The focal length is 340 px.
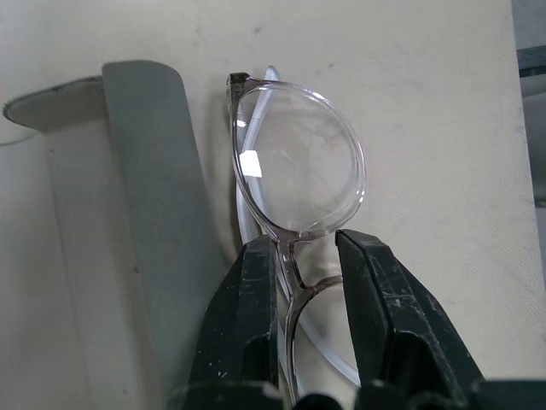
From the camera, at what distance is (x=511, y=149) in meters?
0.14

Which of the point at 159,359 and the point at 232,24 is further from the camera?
the point at 232,24

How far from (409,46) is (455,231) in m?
0.08

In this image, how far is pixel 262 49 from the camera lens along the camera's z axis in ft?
0.47

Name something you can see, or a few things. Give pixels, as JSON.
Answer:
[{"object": "glasses", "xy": [299, 172]}]

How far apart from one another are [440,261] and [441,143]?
0.158 feet

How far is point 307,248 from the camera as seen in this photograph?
0.12m

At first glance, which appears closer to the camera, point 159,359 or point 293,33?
point 159,359

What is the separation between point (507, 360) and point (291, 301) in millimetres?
92

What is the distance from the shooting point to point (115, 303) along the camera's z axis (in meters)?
0.11

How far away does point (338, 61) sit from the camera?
5.62 inches

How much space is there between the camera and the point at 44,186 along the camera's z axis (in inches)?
4.79

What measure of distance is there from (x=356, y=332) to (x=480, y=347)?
8.4 centimetres

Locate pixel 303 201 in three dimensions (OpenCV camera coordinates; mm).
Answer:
(10, -3, 123)

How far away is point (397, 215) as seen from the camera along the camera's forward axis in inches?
5.34

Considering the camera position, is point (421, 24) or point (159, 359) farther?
point (421, 24)

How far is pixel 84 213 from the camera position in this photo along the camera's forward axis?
11.8 centimetres

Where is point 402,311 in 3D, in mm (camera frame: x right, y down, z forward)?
(25, 20, 66)
